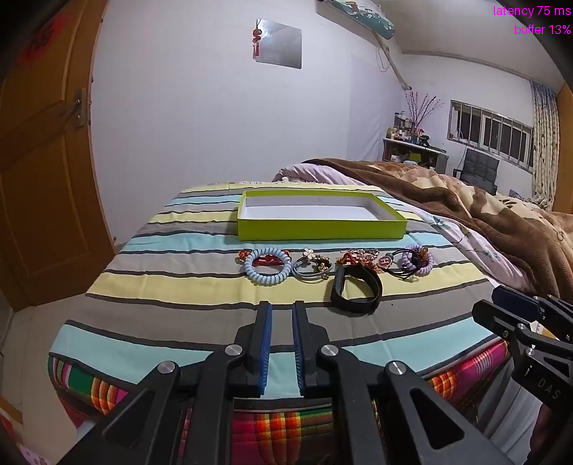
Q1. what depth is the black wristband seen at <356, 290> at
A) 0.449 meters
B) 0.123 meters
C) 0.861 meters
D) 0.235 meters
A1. D)

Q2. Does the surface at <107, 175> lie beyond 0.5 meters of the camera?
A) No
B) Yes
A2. B)

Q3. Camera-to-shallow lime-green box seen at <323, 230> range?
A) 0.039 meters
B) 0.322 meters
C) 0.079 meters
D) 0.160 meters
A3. B)

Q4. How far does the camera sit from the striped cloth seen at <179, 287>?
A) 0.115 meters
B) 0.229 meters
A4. B)

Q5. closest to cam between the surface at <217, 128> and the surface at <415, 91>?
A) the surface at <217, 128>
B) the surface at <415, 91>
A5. A)

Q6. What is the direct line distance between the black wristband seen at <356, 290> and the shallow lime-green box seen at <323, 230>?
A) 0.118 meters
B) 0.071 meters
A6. A)

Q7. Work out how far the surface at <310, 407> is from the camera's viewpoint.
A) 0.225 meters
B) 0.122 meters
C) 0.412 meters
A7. B)

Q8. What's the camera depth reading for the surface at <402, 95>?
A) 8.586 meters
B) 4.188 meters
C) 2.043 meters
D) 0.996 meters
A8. C)

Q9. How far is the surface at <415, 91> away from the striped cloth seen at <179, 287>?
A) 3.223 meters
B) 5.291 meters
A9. A)

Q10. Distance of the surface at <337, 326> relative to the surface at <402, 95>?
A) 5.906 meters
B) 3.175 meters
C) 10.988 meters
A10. B)

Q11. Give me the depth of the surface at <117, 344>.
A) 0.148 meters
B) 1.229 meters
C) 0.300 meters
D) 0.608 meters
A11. A)

